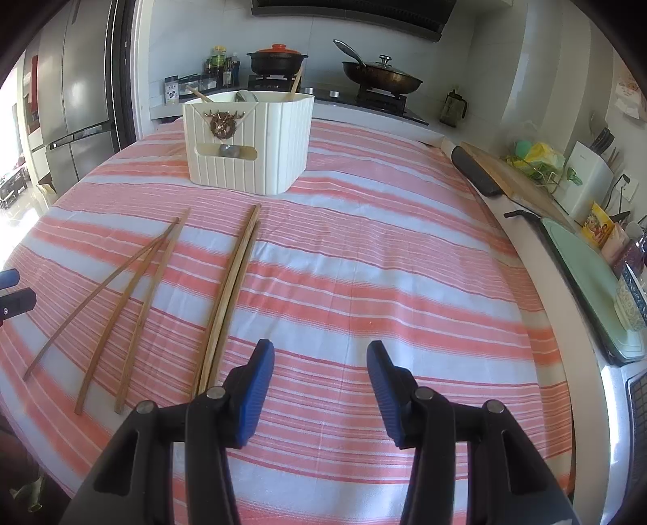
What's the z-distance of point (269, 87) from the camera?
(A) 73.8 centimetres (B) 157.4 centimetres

(A)

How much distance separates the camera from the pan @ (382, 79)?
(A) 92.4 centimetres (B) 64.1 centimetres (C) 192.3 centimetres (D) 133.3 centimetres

(B)

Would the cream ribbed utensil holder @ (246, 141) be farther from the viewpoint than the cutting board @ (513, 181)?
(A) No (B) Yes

(A)

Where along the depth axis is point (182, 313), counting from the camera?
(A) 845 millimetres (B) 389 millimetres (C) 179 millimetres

(C)

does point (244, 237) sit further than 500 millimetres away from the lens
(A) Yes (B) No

(B)

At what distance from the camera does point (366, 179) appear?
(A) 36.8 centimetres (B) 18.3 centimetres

(A)

